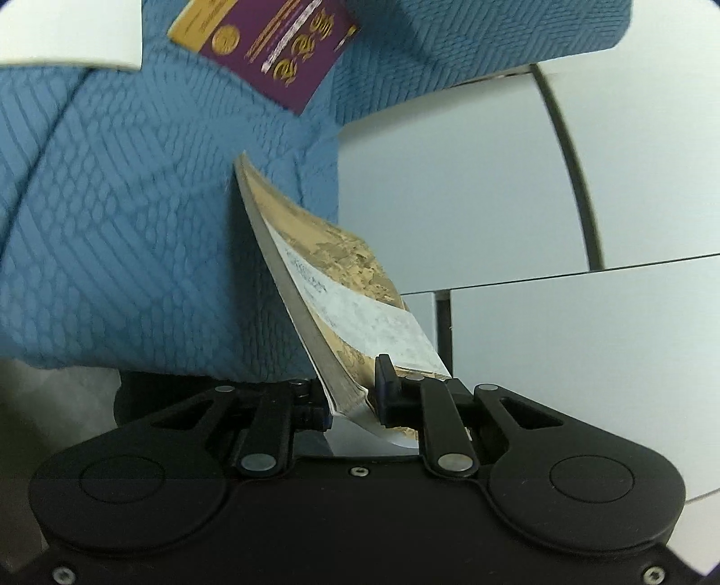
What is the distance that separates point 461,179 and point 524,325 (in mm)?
198

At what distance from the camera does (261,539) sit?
0.038m

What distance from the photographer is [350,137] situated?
46.4 cm

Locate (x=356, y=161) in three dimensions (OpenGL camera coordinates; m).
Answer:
(-0.009, 0.177, -0.464)

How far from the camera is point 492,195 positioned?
14.85 inches

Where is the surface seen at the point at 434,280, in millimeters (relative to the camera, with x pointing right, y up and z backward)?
(94, 2, -422)

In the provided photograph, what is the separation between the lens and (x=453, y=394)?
9.4 cm

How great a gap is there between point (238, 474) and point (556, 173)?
1.363 feet

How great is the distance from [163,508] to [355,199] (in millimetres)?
459

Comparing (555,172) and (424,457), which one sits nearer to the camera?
(424,457)

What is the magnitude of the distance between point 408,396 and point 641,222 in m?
0.379

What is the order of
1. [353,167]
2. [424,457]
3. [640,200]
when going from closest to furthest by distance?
[424,457], [640,200], [353,167]

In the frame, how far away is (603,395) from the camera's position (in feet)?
1.040

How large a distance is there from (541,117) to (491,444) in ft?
1.335

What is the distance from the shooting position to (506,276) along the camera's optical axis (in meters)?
0.376

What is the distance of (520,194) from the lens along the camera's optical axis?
0.359 metres

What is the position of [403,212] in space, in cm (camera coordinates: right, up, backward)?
(5.6, 9.4, -43.6)

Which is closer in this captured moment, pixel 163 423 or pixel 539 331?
pixel 163 423

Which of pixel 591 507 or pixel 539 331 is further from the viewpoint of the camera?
pixel 539 331

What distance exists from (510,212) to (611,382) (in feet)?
0.832

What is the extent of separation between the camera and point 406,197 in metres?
0.433

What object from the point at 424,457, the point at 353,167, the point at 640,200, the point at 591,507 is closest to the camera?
the point at 591,507

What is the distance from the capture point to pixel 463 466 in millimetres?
56
